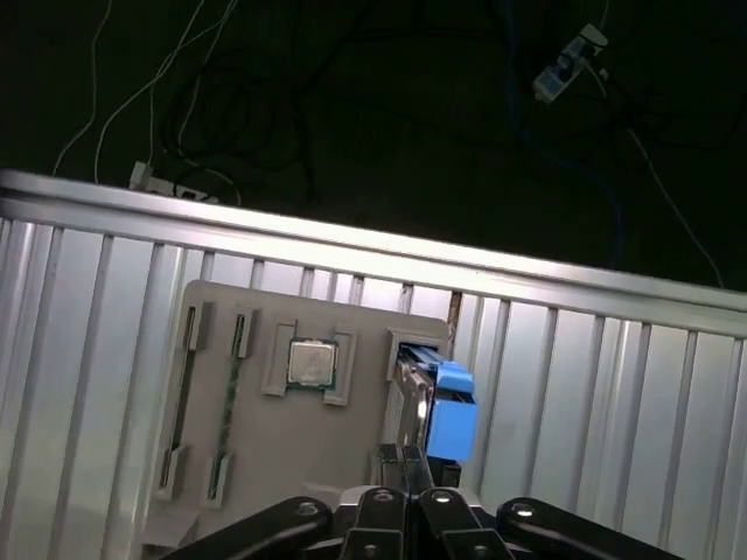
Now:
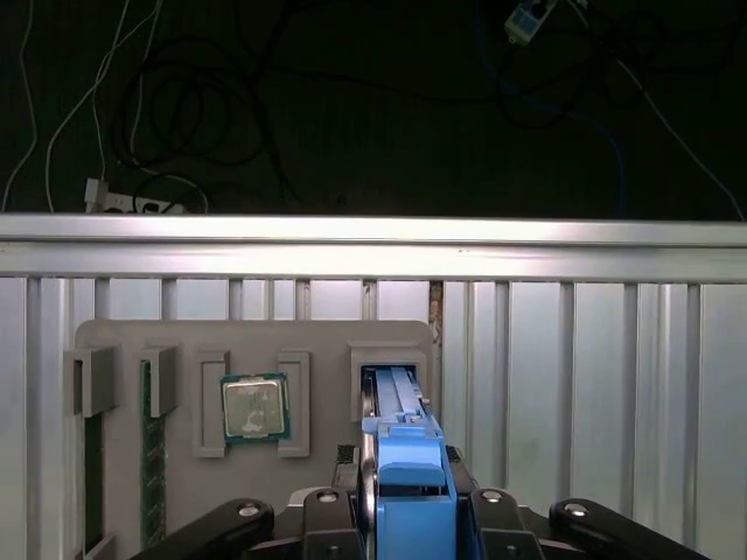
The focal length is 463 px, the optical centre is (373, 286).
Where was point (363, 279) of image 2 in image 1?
[403, 283]
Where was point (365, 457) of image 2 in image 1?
[417, 381]
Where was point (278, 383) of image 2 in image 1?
[332, 347]
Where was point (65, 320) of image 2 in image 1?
[177, 277]
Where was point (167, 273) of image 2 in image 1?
[260, 256]
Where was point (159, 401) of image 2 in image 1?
[246, 346]
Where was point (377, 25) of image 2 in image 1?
[419, 65]
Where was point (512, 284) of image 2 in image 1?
[513, 303]
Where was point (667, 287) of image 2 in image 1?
[626, 323]
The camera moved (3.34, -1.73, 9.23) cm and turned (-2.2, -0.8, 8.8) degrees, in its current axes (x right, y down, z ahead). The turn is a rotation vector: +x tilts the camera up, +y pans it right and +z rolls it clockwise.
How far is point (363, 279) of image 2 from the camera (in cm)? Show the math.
In image 1: (403, 283)
Lens distortion: small
Corrected for the turn = (403, 283) rotated by (2.2, 0.8, -8.8) degrees = (407, 260)
Shift in x = 407 - 363 = 44 px
Pixels from centre = 407 - 373 = 34 px
Depth = (focal length * move right - pixels from centre * move ahead) / shift = (463 * 3.34 - 34 * 9.23) / 44 = (1546.42 - 313.82) / 44 = 1232.6 / 44 = 28.0 cm
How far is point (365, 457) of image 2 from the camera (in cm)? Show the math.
In image 1: (417, 381)
Lens distortion: small
Corrected for the turn = (417, 381) rotated by (2.2, 0.8, -8.8) degrees = (436, 355)
Shift in y = 355 - 457 = -102 px
Pixels from centre = 355 - 286 = 69 px
Depth = (focal length * move down - pixels from centre * move ahead) / shift = (463 * (-1.73) - 69 * 9.23) / (-102) = (-800.99 - 636.87) / (-102) = -1437.86 / (-102) = 14.1 cm
